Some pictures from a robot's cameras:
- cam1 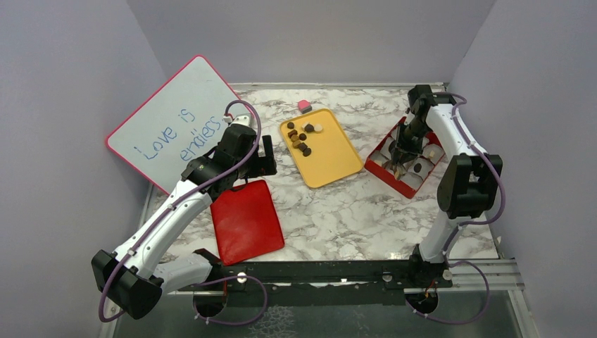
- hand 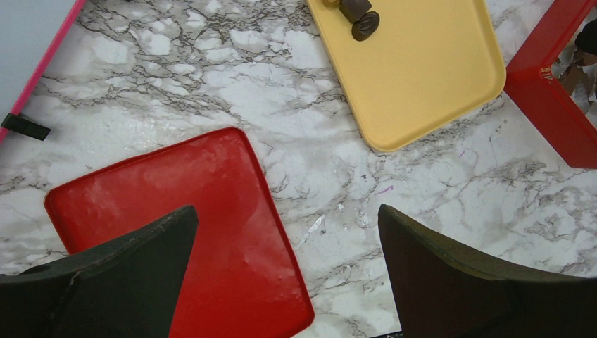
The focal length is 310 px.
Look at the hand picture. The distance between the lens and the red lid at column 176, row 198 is 31.9 centimetres.
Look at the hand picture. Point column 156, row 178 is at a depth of 31.3 centimetres.
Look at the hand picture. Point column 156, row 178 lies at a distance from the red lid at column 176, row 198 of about 2.8 centimetres.
